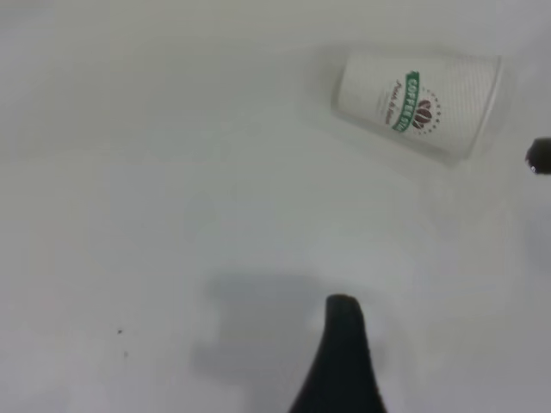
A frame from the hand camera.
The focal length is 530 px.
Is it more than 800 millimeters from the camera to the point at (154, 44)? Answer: No.
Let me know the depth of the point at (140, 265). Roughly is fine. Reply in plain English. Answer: It's roughly 487 millimeters from the lens.
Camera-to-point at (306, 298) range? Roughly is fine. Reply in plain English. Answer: 474 millimeters.
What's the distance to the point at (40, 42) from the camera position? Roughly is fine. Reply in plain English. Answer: It's roughly 527 millimeters from the lens.
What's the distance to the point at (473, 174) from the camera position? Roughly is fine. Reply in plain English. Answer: 482 millimeters.
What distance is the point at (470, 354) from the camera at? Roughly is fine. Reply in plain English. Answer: About 459 millimeters.
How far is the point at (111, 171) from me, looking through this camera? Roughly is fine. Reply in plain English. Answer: Close to 502 millimeters.
